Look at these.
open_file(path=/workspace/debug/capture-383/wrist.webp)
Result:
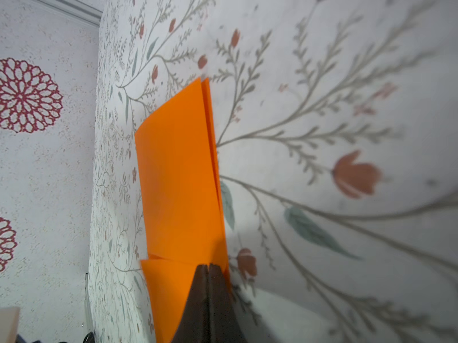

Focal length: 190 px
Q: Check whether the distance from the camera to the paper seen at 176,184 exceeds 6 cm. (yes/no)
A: yes
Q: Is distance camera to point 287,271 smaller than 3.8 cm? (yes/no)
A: no
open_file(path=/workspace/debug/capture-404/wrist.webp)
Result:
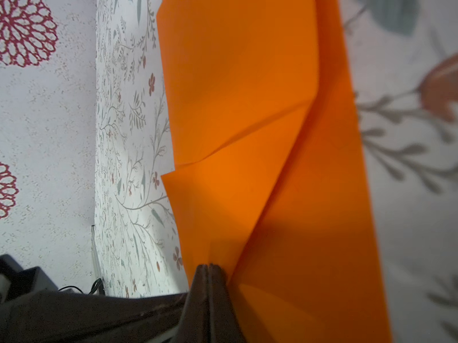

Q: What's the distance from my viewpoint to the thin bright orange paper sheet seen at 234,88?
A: ~8.3 cm
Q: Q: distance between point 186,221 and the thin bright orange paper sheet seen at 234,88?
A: ~7.6 cm
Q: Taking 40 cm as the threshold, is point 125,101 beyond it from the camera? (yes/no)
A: no
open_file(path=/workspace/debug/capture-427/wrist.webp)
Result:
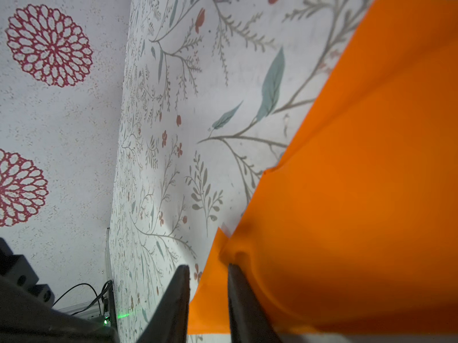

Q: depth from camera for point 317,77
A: ~7.1 cm
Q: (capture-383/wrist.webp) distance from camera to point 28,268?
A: ~48.5 cm
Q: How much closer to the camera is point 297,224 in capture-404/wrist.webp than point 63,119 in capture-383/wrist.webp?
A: 42.8 cm
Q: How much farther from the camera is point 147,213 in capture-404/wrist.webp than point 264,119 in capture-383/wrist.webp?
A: 9.9 cm
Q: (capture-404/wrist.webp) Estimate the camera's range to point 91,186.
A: ~54.3 cm
